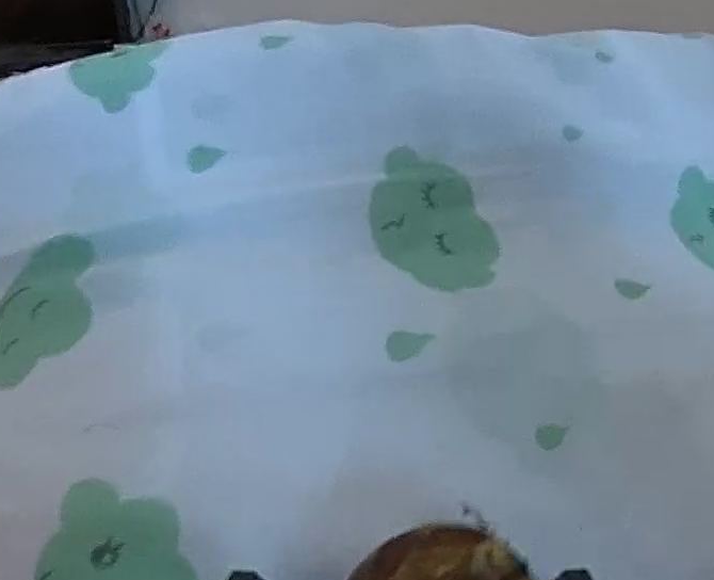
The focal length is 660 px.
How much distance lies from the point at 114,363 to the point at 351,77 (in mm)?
139

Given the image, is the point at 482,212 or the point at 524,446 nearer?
the point at 524,446

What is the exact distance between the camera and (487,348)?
18.7cm

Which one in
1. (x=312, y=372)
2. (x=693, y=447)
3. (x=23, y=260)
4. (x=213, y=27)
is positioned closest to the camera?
(x=693, y=447)

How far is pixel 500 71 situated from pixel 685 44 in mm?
101

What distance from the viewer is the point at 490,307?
202 millimetres

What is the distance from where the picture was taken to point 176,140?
241 mm

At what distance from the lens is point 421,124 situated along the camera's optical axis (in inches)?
9.73

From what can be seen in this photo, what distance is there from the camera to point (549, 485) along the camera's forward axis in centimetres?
14.7

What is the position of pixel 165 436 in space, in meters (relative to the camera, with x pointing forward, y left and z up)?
(0.166, 0.052, -0.037)

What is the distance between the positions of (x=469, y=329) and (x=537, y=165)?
88 mm

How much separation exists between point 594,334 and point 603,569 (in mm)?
82

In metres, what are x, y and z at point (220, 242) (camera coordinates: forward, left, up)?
(0.228, 0.048, 0.018)

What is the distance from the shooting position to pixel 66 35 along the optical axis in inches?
61.13

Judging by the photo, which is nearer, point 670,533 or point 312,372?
point 670,533

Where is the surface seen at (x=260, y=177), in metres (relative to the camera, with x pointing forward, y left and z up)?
(0.240, 0.036, 0.042)

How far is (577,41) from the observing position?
267 mm

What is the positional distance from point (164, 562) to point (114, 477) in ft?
0.101

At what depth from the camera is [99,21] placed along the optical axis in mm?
1476

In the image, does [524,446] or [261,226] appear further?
[261,226]

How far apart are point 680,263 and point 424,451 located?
134 mm

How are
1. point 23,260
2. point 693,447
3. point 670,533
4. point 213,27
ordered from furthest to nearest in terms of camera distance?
1. point 213,27
2. point 23,260
3. point 693,447
4. point 670,533

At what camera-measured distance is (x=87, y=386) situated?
18.4 cm
